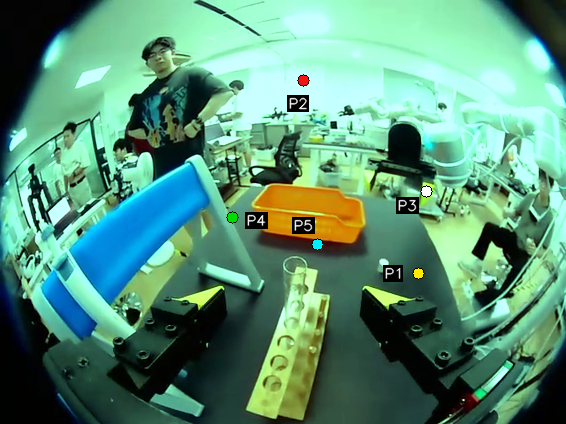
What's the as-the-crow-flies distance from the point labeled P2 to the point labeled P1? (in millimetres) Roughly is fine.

about 5219 mm

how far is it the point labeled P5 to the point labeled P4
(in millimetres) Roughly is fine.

about 290 mm

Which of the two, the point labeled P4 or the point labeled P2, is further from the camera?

the point labeled P2

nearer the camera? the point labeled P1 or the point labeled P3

the point labeled P3

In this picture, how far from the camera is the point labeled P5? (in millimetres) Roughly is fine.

about 486 mm

